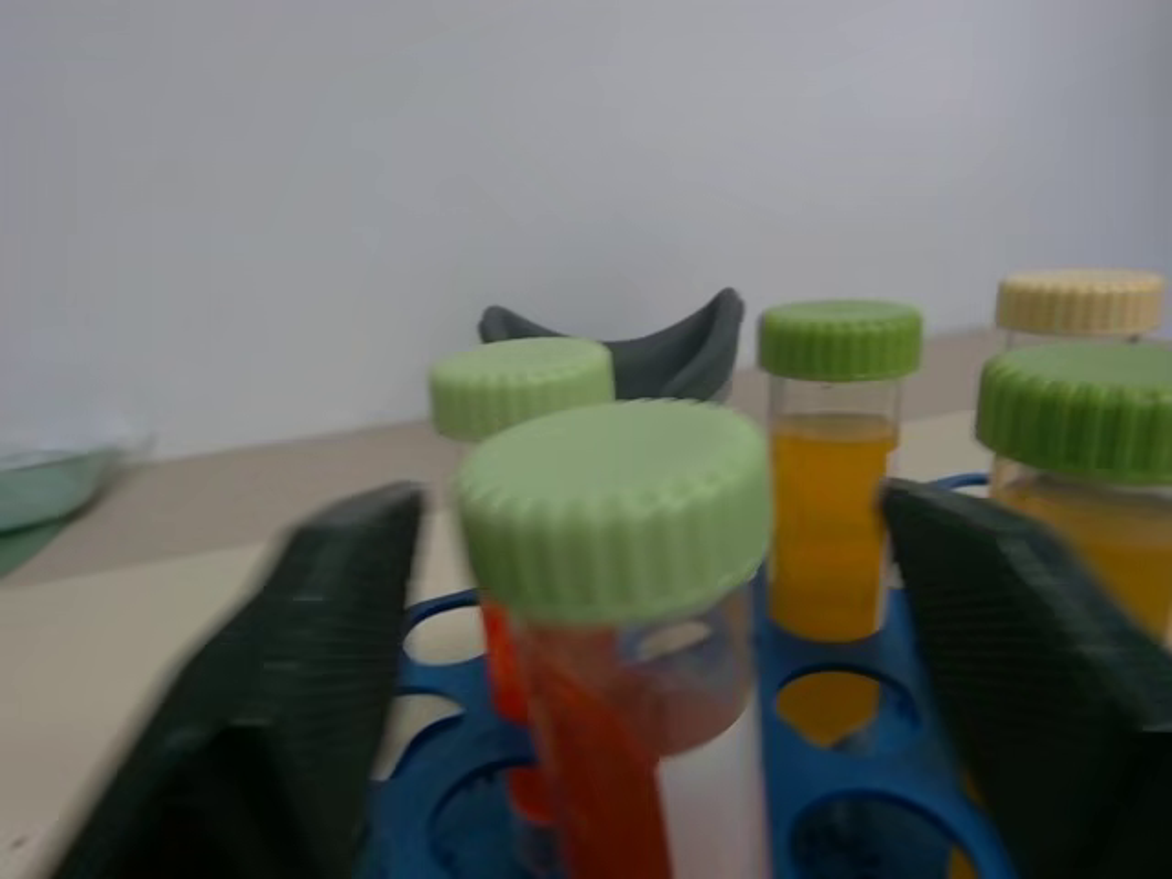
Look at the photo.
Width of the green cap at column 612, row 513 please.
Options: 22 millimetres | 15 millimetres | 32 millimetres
32 millimetres
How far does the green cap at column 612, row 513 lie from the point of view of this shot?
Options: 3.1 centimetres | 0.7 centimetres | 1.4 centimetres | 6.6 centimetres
6.6 centimetres
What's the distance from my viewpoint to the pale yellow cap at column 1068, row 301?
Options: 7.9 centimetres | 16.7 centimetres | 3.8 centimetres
16.7 centimetres
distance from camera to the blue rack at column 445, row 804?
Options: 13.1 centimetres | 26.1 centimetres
13.1 centimetres
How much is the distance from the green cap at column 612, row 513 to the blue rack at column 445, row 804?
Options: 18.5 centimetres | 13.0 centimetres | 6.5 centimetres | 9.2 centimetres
9.2 centimetres
